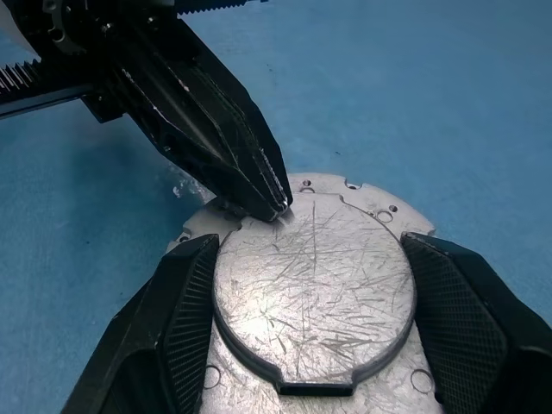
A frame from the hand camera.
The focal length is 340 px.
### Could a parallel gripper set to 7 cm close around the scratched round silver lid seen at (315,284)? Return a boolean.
True

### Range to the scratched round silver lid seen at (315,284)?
The camera is 9.0 cm from the scratched round silver lid seen at (315,284).

